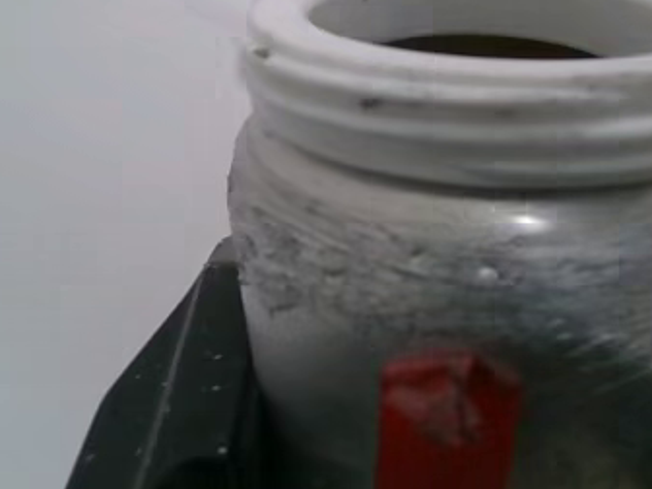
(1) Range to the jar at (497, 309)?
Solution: Looks like 2.1 inches.
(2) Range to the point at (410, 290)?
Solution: Looks like 2.2 inches.
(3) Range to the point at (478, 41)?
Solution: Looks like 2.7 inches.
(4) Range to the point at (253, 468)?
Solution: Looks like 2.5 inches.
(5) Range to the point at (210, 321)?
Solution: Looks like 2.8 inches.
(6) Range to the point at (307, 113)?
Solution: Looks like 2.2 inches.
